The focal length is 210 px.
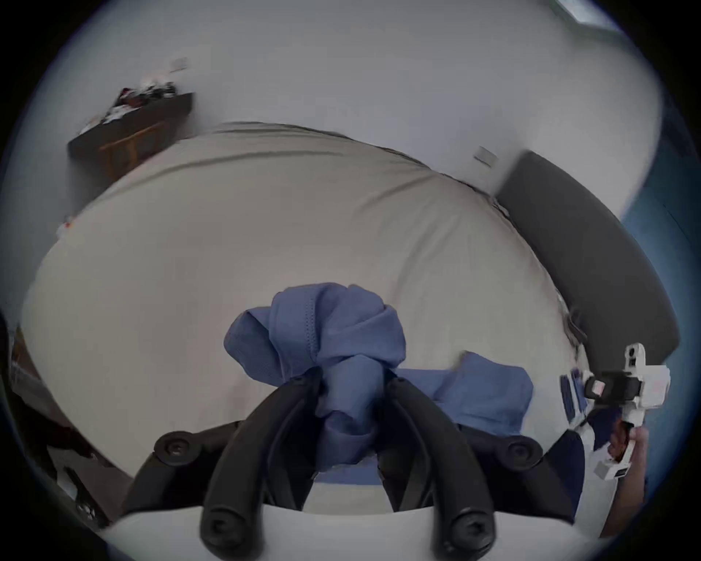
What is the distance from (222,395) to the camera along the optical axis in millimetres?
187

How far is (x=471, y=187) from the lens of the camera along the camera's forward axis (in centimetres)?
121.4

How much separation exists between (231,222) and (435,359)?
0.45m

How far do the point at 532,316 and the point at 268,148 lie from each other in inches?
43.43

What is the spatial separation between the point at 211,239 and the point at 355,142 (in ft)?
3.50

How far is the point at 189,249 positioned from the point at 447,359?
1.594 feet

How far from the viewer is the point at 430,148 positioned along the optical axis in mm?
1068

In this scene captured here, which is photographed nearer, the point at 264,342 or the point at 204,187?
the point at 264,342

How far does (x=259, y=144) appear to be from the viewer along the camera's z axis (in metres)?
0.69

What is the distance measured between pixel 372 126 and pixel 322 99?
1.108 feet

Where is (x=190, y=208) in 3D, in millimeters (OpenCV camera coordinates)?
(-365, -166, 361)

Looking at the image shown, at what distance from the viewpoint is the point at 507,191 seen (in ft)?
3.58

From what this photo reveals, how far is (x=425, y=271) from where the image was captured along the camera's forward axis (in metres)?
0.43

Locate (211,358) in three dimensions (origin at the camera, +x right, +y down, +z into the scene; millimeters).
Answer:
(-174, 97, 209)

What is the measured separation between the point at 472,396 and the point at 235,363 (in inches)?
12.72

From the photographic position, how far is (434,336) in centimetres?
32.5

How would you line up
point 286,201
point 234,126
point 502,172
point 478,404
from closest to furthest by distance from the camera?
point 478,404 → point 286,201 → point 234,126 → point 502,172

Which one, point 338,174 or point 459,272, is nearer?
point 459,272

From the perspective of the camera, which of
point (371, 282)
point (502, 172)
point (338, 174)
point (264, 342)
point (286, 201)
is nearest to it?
point (264, 342)

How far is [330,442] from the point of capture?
76 millimetres

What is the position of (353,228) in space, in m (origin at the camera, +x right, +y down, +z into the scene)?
(0.006, -0.117, 0.452)

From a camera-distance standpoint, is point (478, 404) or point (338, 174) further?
point (338, 174)

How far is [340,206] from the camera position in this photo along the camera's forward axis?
1.633 ft
